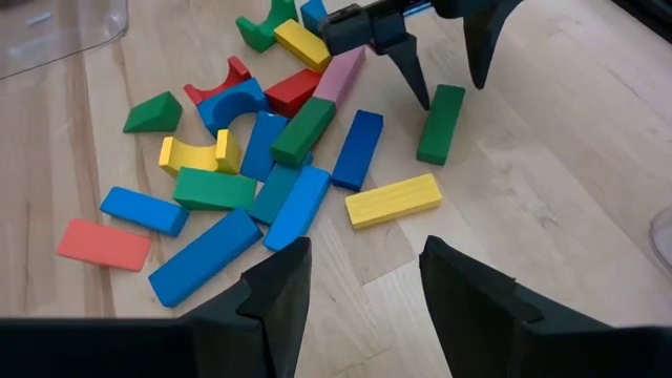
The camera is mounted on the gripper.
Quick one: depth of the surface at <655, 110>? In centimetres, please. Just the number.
28.1
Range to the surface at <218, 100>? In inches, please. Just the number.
12.2
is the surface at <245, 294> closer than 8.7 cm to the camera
Yes.
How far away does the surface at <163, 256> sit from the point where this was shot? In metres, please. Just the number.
0.283
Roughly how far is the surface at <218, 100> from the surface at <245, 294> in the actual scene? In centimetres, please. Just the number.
27.9
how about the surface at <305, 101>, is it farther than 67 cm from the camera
No.
